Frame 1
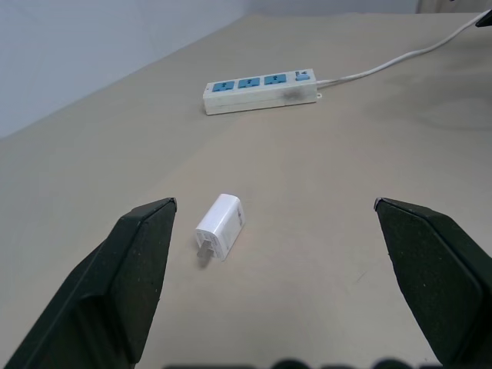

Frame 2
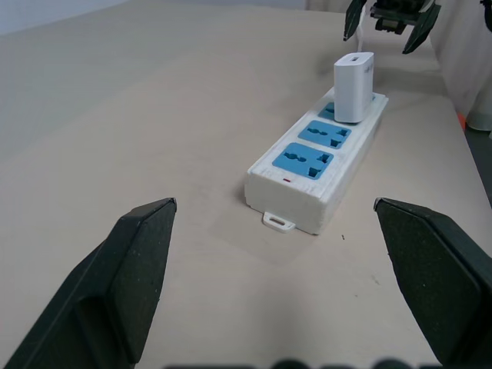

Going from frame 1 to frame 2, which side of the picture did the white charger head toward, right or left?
Right
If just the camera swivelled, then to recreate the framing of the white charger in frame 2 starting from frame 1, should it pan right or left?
Left
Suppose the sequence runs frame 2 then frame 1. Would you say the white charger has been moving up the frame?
No
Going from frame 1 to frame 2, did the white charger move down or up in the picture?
Up
